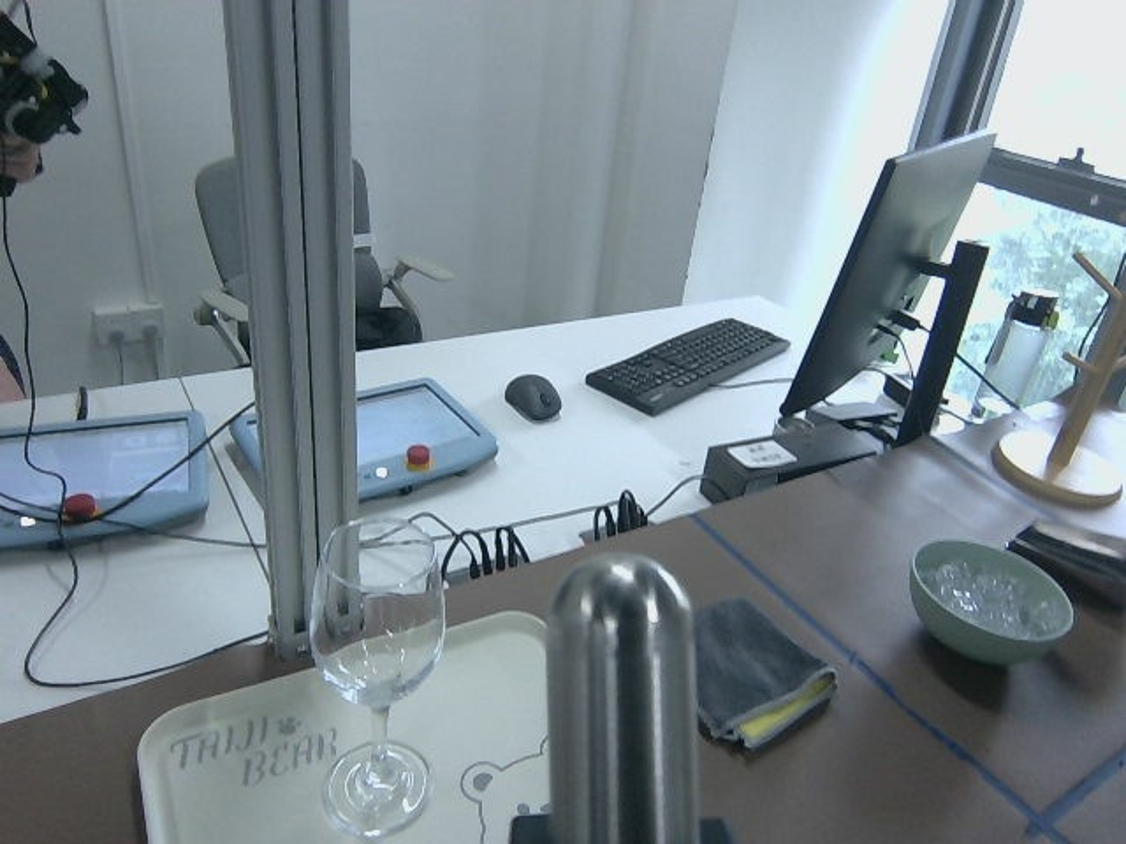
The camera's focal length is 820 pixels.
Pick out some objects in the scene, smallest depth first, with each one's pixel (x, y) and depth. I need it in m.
clear wine glass: [377, 623], 0.447 m
cream tray: [248, 765], 0.547 m
gray cloth: [753, 683], 0.640 m
green bowl: [989, 605], 0.726 m
black computer monitor: [919, 197], 0.976 m
black computer mouse: [533, 396], 1.235 m
white bottle: [1019, 343], 1.281 m
black keyboard: [655, 380], 1.342 m

